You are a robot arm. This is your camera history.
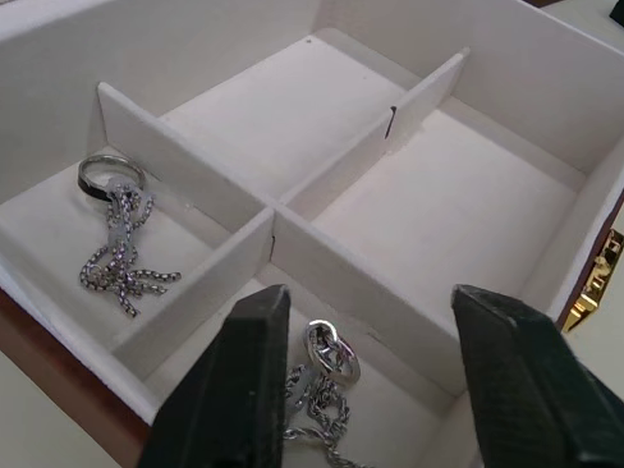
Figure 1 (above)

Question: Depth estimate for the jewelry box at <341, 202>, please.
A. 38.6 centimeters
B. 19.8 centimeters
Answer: B

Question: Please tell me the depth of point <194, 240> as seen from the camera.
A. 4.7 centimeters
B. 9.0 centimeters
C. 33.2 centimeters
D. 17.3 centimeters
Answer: D

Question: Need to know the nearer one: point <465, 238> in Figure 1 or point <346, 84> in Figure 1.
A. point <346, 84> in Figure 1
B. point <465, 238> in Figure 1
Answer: B

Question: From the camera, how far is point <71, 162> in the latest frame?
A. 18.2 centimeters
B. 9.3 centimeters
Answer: A

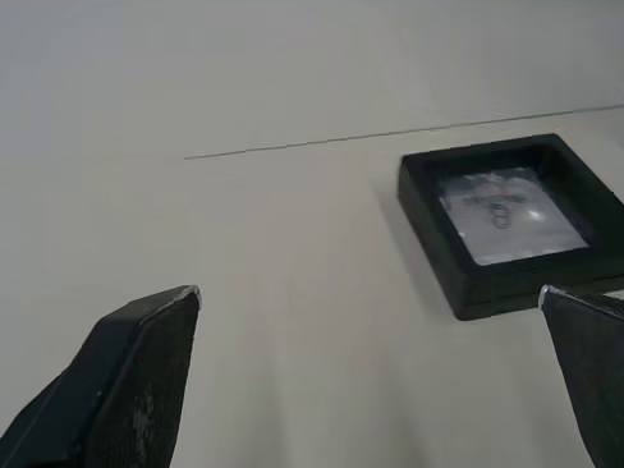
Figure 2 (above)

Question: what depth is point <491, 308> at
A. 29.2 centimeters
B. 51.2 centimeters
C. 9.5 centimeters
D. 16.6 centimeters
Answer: D

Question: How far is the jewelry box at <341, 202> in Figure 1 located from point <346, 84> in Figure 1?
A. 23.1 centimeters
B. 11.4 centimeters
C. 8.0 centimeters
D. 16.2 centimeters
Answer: C

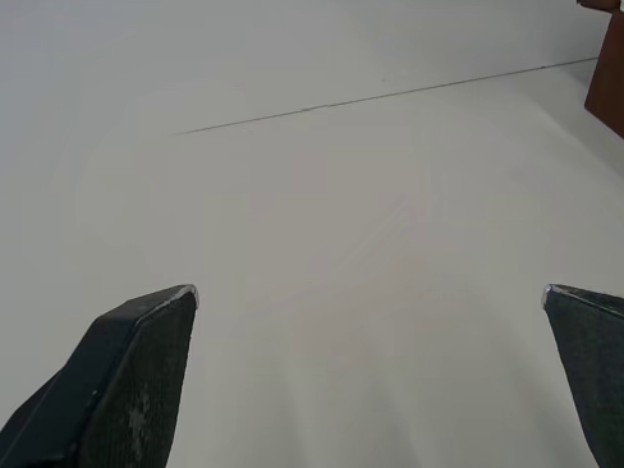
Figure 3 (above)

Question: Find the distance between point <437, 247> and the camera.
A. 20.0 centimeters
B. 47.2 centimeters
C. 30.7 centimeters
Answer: A

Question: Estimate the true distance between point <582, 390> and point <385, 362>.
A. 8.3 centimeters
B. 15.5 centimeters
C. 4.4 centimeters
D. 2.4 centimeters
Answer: A

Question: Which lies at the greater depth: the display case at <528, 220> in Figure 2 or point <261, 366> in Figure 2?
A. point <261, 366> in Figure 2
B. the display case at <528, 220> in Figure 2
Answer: B

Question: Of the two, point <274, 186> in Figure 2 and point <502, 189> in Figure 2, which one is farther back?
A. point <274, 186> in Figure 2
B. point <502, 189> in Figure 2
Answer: A

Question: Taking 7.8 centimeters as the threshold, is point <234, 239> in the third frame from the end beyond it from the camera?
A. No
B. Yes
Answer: B

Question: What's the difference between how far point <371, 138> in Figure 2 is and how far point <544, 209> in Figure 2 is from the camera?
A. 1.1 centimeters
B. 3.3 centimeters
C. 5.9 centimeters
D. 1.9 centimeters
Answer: C

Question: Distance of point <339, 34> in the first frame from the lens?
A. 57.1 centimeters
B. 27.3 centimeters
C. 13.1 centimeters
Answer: B

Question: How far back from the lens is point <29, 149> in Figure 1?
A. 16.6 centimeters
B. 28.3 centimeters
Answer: A

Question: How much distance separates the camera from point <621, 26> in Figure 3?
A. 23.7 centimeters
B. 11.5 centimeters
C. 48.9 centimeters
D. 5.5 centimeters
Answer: A

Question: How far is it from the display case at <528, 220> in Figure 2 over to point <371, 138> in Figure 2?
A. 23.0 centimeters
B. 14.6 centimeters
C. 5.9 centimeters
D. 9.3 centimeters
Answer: D

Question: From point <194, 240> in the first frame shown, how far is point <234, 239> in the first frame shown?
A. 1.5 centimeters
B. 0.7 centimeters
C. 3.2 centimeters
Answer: C

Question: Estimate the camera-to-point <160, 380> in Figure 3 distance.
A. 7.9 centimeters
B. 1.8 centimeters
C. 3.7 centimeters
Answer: A

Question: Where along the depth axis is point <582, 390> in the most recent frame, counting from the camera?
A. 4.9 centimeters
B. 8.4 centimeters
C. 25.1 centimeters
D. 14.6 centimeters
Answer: B

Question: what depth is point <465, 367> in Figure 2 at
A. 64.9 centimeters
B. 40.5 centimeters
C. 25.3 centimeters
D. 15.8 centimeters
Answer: D

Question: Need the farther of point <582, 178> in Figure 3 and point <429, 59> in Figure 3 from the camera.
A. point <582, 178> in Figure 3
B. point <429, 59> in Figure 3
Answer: B

